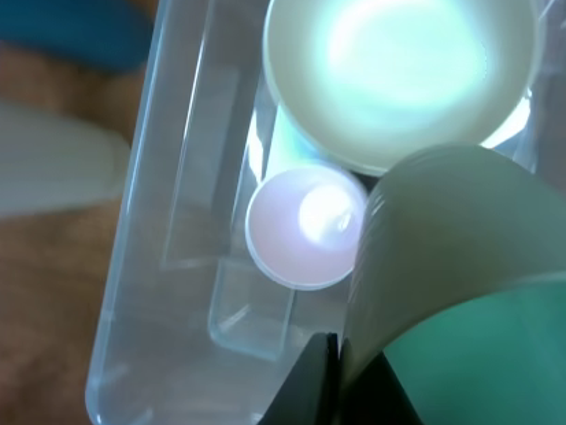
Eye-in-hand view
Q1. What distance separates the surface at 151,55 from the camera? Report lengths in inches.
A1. 10.5in.

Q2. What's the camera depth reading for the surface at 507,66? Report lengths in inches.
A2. 10.2in.

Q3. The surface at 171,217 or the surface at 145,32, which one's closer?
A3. The surface at 171,217.

